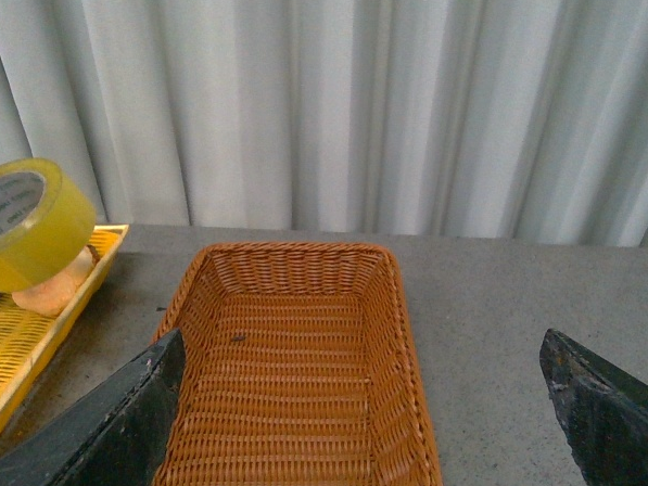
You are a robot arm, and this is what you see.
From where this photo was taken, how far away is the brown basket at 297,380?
about 42.7 centimeters
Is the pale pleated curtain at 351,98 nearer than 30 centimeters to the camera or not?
no
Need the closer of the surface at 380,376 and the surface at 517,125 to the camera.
the surface at 380,376
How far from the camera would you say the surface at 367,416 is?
about 39.6 centimeters
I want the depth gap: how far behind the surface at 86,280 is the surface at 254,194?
about 19.0 centimeters
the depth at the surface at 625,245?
about 69.4 centimeters
